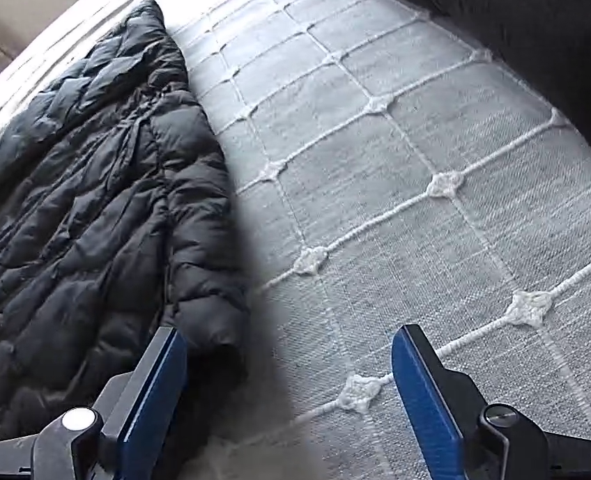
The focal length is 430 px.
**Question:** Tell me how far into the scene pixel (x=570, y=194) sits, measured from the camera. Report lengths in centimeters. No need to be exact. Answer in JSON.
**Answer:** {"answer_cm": 15}

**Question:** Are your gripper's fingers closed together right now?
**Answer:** No, they're apart.

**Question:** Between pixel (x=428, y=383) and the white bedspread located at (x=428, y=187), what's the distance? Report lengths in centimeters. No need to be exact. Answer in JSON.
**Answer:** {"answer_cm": 12}

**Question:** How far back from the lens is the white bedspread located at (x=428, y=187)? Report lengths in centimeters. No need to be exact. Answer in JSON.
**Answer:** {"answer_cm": 19}

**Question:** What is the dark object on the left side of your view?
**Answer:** It's a black quilted, puffy jacket.

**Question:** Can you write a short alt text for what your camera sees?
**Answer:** Puffy black jacket lying on a grey patterned bedspread, with gripper fingers in front

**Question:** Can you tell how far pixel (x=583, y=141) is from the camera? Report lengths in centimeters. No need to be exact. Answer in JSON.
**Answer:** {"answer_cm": 15}

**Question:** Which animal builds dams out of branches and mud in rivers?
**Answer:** The beaver.

